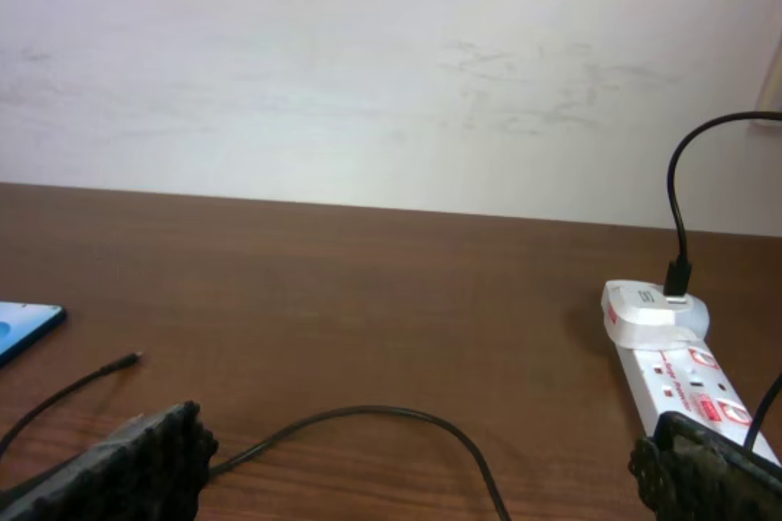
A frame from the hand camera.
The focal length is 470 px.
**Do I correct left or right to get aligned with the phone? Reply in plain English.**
I'd say left.

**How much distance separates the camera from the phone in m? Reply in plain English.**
0.375 meters.

